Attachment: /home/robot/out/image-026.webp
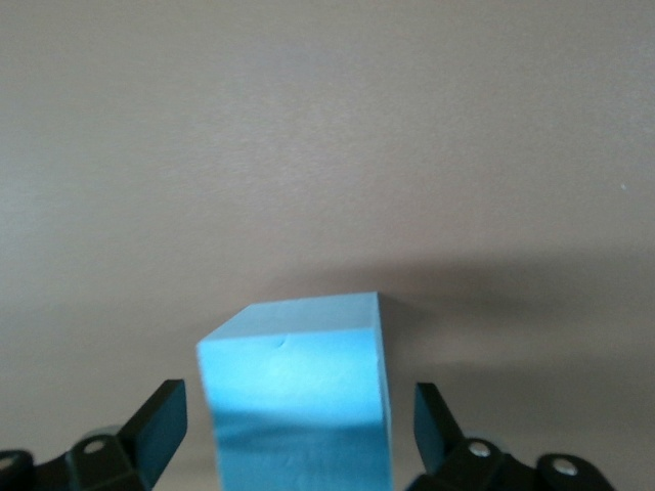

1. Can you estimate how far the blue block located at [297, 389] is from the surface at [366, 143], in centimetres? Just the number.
11.2
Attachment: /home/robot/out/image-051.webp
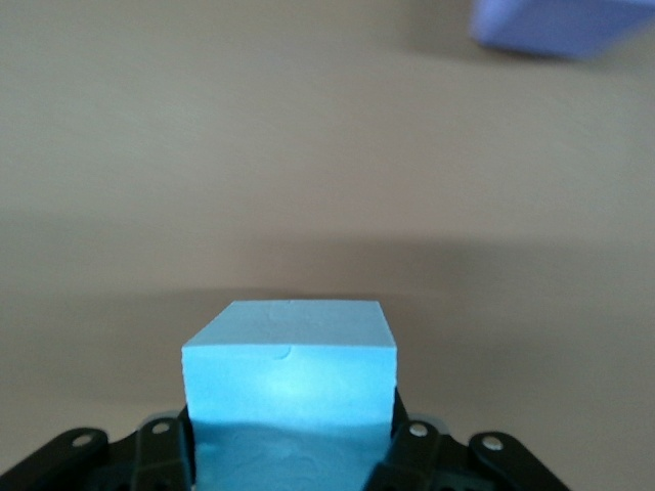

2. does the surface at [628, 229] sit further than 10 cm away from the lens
Yep
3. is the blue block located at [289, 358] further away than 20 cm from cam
Nope
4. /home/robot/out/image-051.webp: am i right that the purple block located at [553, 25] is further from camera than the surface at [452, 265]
Nope
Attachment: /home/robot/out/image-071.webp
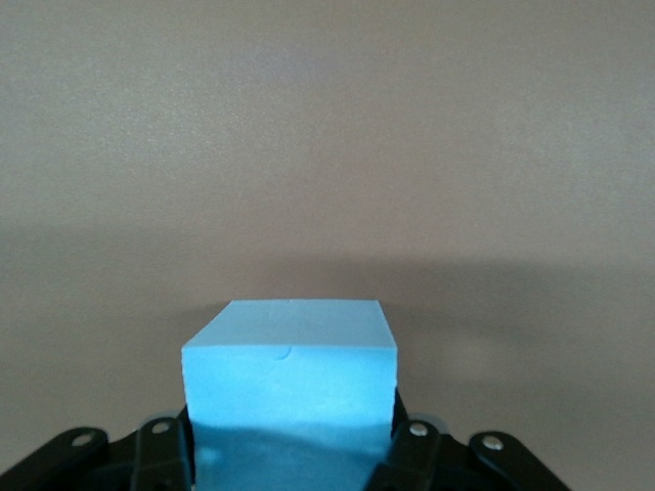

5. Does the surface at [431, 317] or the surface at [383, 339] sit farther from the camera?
surface at [431, 317]
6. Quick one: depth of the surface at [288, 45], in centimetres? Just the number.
15.4
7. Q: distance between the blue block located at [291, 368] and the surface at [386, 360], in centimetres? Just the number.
2.7
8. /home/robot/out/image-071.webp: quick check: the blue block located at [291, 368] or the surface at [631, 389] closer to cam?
blue block located at [291, 368]
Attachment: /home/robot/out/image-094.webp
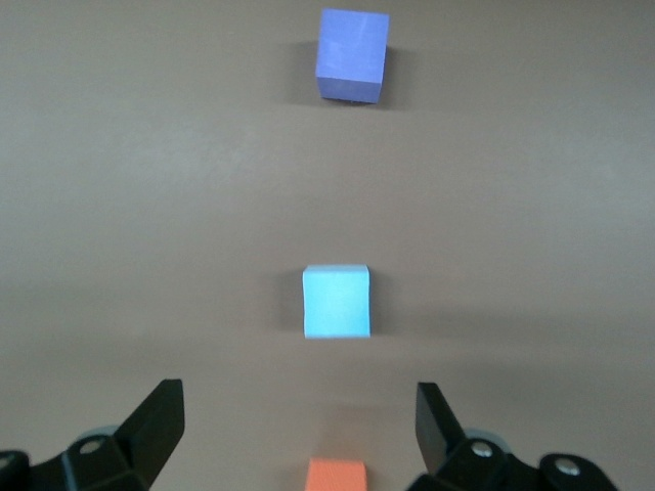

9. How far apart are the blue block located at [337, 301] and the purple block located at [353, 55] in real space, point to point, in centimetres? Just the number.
22.0
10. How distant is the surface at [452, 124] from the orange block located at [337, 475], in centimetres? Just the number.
38.5
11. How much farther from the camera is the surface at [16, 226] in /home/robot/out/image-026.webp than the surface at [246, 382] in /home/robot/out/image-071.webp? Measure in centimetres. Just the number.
9.9
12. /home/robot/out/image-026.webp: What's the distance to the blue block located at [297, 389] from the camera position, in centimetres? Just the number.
12.8
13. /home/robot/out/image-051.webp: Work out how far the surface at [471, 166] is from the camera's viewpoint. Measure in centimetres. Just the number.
20.8
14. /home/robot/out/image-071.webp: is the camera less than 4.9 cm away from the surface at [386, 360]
Nope
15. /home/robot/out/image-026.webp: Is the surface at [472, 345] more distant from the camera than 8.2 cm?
Yep
